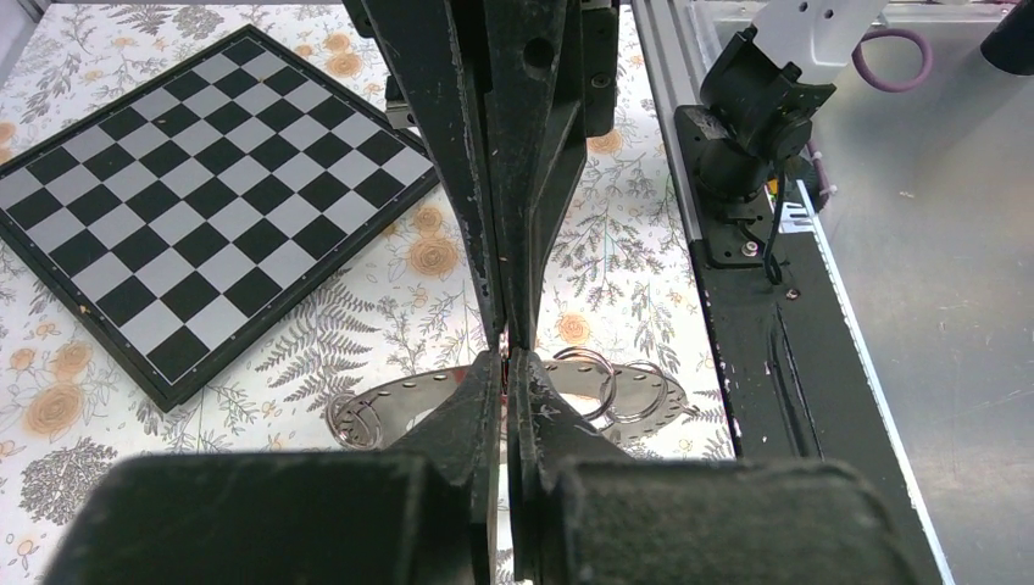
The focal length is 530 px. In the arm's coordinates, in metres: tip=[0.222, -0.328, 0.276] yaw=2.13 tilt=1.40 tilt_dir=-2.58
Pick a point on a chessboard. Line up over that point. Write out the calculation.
Chessboard: at (199, 201)
Spot straight below the gripper: (510, 507)
Error right in the image ≈ -0.284 m
Error up in the image ≈ 0.251 m
Image right, in the arm's axes = (cos(yaw), sin(yaw)) = (cos(2.13), sin(2.13)) = (-0.531, 0.848)
Image up, in the arm's axes = (-sin(yaw), cos(yaw)) = (-0.848, -0.531)
Move = error right * image right + error up * image up = -0.284 * (-0.531, 0.848) + 0.251 * (-0.848, -0.531) = (-0.062, -0.374) m
Target = tip + move = (0.222, -0.328) + (-0.062, -0.374) = (0.160, -0.702) m
Length of the move = sqrt((-0.062)^2 + (-0.374)^2) = 0.379 m
Lined up to begin with (within 0.02 m)? 0.379 >= 0.02, so no
